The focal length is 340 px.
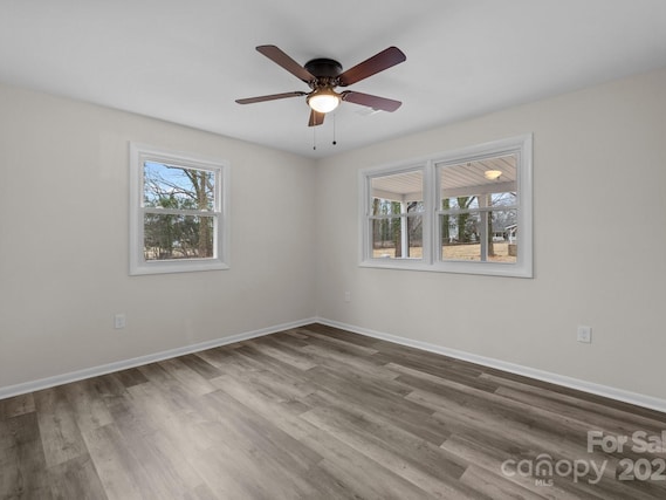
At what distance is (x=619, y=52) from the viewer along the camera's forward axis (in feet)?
7.54

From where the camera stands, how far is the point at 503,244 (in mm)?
3432

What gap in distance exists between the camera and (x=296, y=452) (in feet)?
6.76

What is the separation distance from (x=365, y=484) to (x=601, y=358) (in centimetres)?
226

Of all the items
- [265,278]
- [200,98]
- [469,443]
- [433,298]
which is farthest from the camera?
[265,278]

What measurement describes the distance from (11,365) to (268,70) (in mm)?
3110

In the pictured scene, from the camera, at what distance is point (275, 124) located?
3716 mm

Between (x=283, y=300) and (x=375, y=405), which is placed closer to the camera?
(x=375, y=405)

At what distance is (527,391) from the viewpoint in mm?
2835

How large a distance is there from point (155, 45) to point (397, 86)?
1.78 m

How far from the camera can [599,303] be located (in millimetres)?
2787

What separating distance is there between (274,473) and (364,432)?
0.65 meters

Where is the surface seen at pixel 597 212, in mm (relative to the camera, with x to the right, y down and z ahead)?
(2151, -305, 2791)

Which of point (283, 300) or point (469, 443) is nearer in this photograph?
point (469, 443)

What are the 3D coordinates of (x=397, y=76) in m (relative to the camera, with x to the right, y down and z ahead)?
(0.50, -1.34, 2.66)

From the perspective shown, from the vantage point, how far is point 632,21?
6.51 ft

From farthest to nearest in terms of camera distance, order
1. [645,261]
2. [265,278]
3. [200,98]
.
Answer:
[265,278]
[200,98]
[645,261]

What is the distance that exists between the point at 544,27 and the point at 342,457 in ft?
9.23

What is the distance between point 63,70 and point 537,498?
4031mm

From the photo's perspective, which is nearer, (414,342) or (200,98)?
(200,98)

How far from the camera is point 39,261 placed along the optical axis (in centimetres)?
290

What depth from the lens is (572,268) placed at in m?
2.92

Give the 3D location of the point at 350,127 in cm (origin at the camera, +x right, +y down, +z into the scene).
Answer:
(19, -135, 377)
